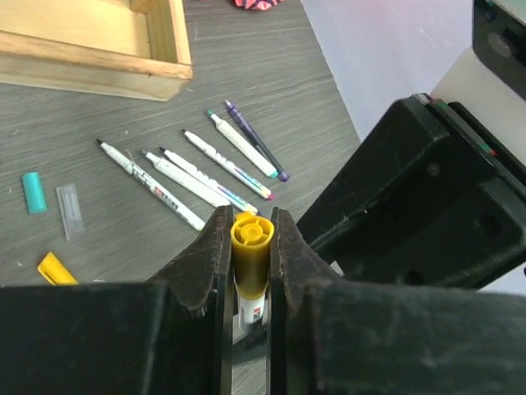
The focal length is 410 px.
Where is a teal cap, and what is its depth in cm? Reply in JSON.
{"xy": [31, 184], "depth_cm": 31.1}
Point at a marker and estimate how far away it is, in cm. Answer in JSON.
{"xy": [201, 145], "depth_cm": 43.0}
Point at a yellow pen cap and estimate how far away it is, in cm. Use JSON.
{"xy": [50, 268], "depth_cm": 30.4}
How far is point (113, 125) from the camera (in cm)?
37.8
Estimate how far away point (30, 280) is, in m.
0.298
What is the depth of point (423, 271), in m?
0.145
